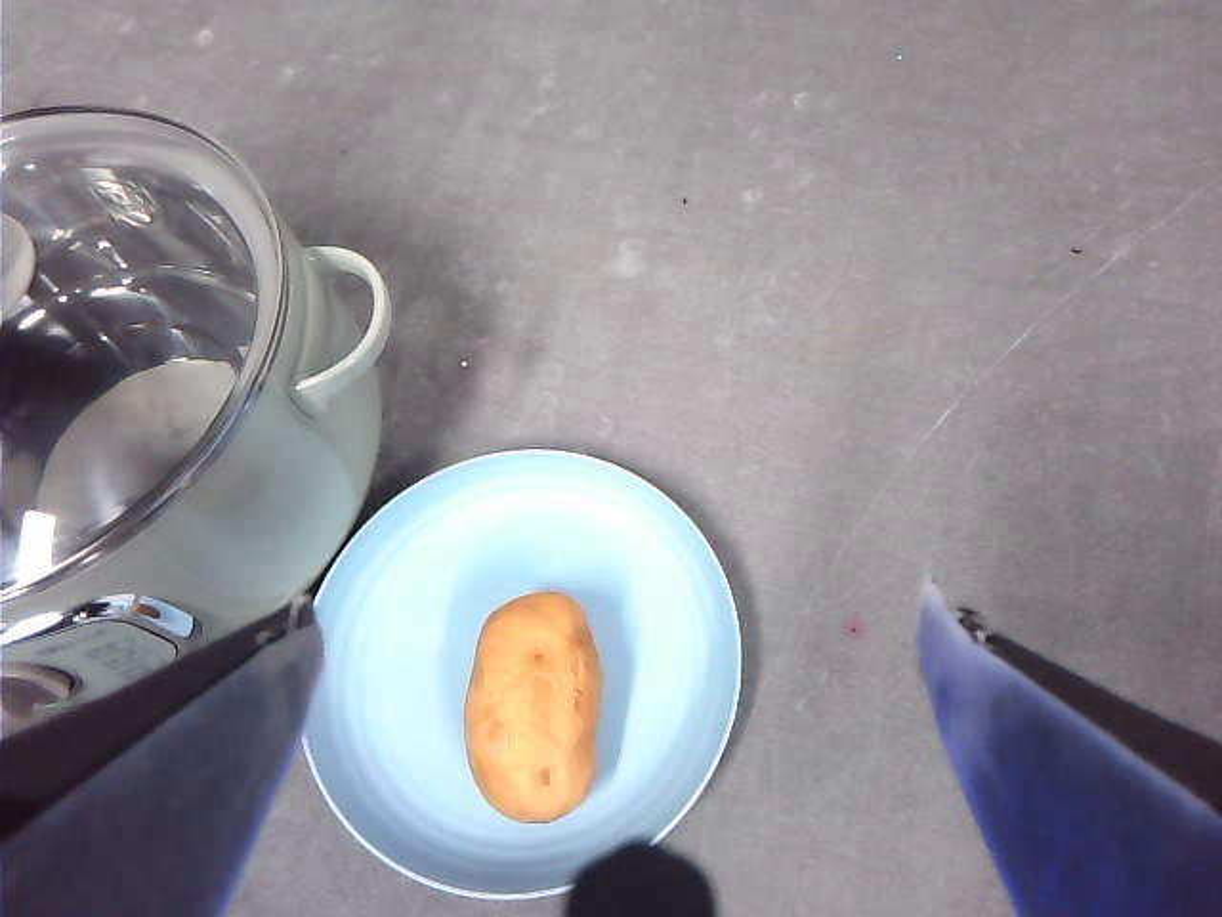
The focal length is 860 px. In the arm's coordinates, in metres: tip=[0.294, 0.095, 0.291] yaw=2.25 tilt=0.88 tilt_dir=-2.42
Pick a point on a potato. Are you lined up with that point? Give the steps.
Potato: at (537, 677)
Where the gripper would land, going straight down: (647, 825)
Error right in the image: about -0.044 m
Error up in the image: about 0.050 m
Image right, in the arm's axes = (cos(yaw), sin(yaw)) = (cos(2.25), sin(2.25)) = (-0.628, 0.778)
Image up, in the arm's axes = (-sin(yaw), cos(yaw)) = (-0.778, -0.628)
Move = error right * image right + error up * image up = -0.044 * (-0.628, 0.778) + 0.050 * (-0.778, -0.628) = (-0.011, -0.066) m
Goal = tip + move = (0.294, 0.095) + (-0.011, -0.066) = (0.283, 0.029) m
Length of the move = sqrt((-0.011)^2 + (-0.066)^2) = 0.067 m
Lined up (within 0.02 m)? 0.067 >= 0.02, so no
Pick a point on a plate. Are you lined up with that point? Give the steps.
Plate: at (503, 526)
Where the gripper would land, going straight down: (647, 825)
Error right in the image: about -0.073 m
Error up in the image: about 0.137 m
Image right, in the arm's axes = (cos(yaw), sin(yaw)) = (cos(2.25), sin(2.25)) = (-0.628, 0.778)
Image up, in the arm's axes = (-sin(yaw), cos(yaw)) = (-0.778, -0.628)
Move = error right * image right + error up * image up = -0.073 * (-0.628, 0.778) + 0.137 * (-0.778, -0.628) = (-0.061, -0.143) m
Goal = tip + move = (0.294, 0.095) + (-0.061, -0.143) = (0.233, -0.048) m
Length of the move = sqrt((-0.061)^2 + (-0.143)^2) = 0.155 m
Lined up (within 0.02 m)? 0.155 >= 0.02, so no
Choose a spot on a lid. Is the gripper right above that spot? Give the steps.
Lid: at (142, 306)
Where the gripper would land, going straight down: (647, 825)
Error right in the image: about -0.268 m
Error up in the image: about 0.247 m
Image right, in the arm's axes = (cos(yaw), sin(yaw)) = (cos(2.25), sin(2.25)) = (-0.628, 0.778)
Image up, in the arm's axes = (-sin(yaw), cos(yaw)) = (-0.778, -0.628)
Move = error right * image right + error up * image up = -0.268 * (-0.628, 0.778) + 0.247 * (-0.778, -0.628) = (-0.024, -0.364) m
Goal = tip + move = (0.294, 0.095) + (-0.024, -0.364) = (0.270, -0.269) m
Length of the move = sqrt((-0.024)^2 + (-0.364)^2) = 0.365 m
Lined up (within 0.02 m)? 0.365 >= 0.02, so no
